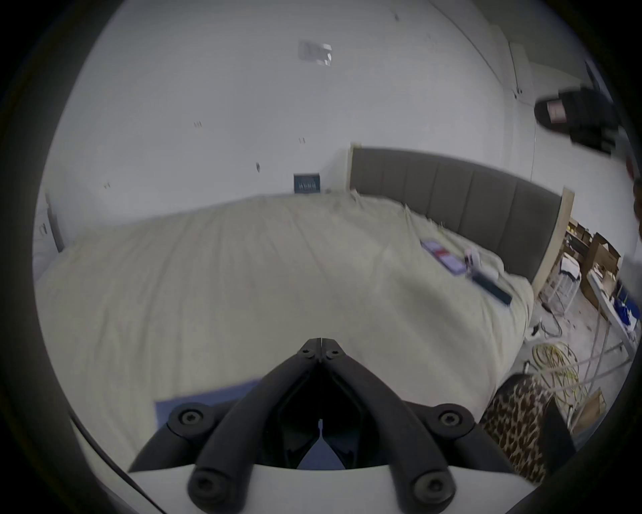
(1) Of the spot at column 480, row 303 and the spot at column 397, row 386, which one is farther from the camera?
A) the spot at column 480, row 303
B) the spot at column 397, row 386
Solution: A) the spot at column 480, row 303
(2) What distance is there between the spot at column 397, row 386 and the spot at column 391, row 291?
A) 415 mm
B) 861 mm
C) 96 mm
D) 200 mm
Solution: D) 200 mm
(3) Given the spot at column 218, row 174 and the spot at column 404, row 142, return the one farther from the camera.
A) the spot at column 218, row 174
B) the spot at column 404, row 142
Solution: B) the spot at column 404, row 142
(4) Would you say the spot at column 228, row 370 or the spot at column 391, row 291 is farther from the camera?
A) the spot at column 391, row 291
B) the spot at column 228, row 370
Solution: A) the spot at column 391, row 291
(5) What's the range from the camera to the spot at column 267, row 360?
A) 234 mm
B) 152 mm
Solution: A) 234 mm
